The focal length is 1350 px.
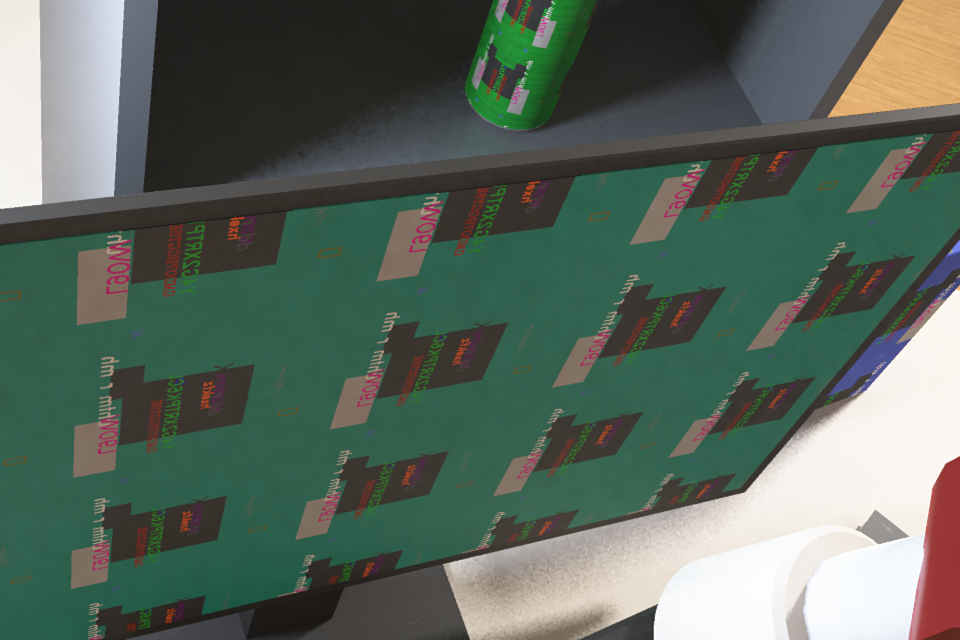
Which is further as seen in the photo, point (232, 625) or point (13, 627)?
point (232, 625)

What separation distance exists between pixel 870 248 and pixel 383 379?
245 millimetres

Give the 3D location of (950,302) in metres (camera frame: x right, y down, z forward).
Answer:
(0.403, -0.015, 1.159)

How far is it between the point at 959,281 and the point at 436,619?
0.437 metres

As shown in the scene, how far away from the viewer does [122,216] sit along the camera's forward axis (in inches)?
17.27

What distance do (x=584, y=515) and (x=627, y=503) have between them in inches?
1.14

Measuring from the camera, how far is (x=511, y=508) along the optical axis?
76.8cm

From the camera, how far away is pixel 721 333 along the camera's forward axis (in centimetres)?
67.1

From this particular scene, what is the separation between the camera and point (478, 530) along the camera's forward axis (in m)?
0.779

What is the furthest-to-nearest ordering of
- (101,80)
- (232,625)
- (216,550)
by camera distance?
1. (232,625)
2. (216,550)
3. (101,80)

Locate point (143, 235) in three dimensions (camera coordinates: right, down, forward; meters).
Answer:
(-0.112, -0.028, 0.450)

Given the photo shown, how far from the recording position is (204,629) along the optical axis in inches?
32.31

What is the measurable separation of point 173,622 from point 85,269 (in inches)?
13.27

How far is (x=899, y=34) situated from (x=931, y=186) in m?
2.453

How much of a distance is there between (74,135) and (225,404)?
26.1 cm

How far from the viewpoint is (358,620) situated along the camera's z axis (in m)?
0.849

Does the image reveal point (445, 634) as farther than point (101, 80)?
Yes

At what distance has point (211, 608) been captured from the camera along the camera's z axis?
73.7cm

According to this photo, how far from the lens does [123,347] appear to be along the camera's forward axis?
0.500 meters

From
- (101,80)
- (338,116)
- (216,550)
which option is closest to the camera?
(101,80)

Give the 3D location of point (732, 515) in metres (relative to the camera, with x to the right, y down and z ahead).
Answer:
(0.182, 0.141, 0.977)

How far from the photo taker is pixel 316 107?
74.4cm

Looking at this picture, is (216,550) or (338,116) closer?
(216,550)
